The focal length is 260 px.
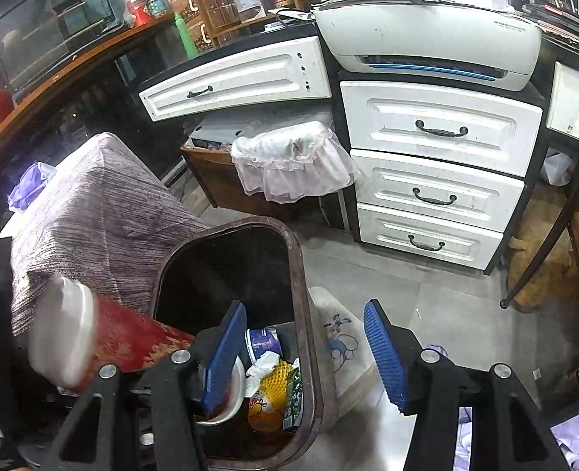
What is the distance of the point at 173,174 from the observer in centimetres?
159.8

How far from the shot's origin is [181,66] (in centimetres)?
64.3

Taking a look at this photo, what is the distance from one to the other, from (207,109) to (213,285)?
0.58 m

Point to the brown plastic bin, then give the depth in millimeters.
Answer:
(301, 289), 266 millimeters

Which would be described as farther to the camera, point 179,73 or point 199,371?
point 179,73

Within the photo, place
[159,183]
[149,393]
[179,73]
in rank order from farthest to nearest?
1. [179,73]
2. [159,183]
3. [149,393]

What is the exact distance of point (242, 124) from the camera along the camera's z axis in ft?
2.90

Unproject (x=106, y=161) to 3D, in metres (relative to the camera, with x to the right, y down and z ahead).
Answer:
(-0.256, -0.103, 0.291)

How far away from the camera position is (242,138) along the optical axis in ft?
2.54

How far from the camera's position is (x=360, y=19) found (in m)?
0.32

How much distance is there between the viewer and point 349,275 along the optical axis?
0.86 meters

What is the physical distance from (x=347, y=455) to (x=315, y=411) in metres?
0.54

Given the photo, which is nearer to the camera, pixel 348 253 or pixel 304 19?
pixel 304 19

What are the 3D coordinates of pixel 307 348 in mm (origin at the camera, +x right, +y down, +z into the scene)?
(16, 102, 222)

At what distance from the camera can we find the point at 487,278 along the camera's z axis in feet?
2.24

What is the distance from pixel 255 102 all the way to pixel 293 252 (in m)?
0.50

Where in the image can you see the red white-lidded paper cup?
(104,339)

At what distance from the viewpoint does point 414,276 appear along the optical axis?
0.78 metres

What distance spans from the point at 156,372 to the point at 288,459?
174 millimetres
